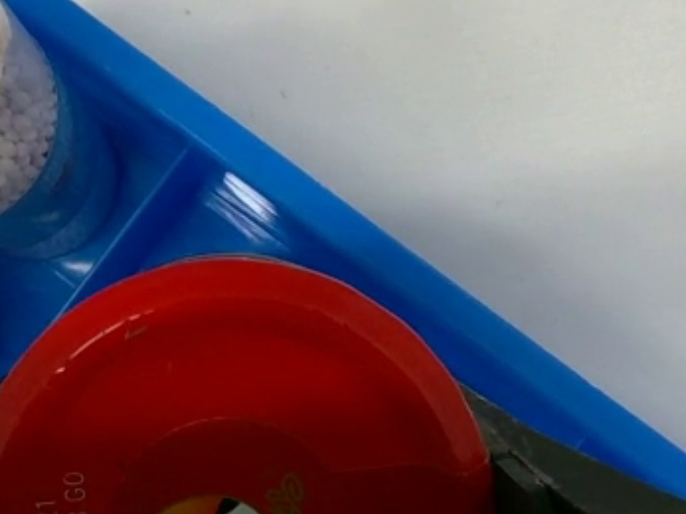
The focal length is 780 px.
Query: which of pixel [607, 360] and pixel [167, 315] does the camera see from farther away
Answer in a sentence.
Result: I'd go with pixel [607, 360].
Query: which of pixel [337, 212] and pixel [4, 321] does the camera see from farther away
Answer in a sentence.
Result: I'd go with pixel [4, 321].
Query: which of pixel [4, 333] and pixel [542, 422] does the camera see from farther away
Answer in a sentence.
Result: I'd go with pixel [4, 333].
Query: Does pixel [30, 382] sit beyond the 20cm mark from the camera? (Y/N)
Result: N
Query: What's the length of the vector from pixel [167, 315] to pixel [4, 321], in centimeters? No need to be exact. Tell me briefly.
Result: roughly 20cm
